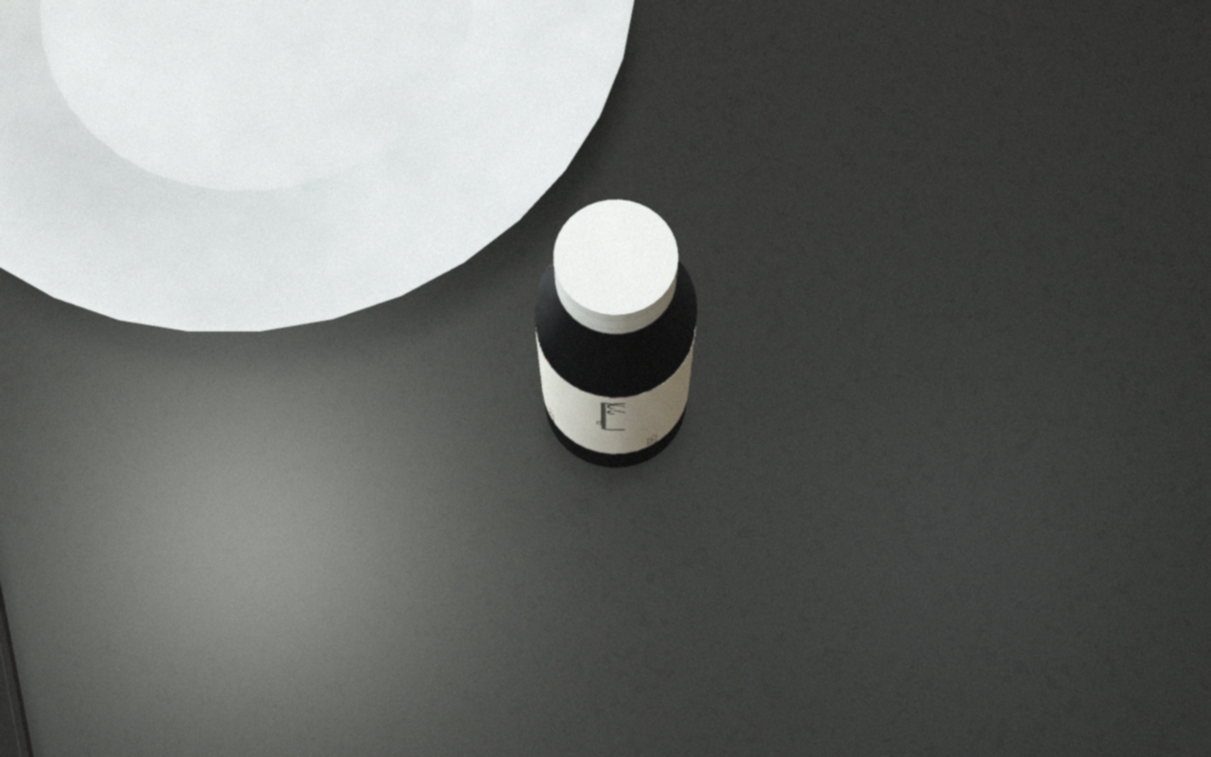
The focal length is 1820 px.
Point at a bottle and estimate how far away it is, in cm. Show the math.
Location: (615, 335)
Endpoints: (536, 334), (694, 334)
Size in pixels = 694 - 536 = 158 px
Real size ≈ 4.0 cm
Distance from the camera = focal length × real size / size in pixels = 1820 × 4.0 / 158 = 46.1 cm
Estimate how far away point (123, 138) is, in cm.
56.8
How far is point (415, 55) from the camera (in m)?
0.577
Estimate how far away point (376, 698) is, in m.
0.515
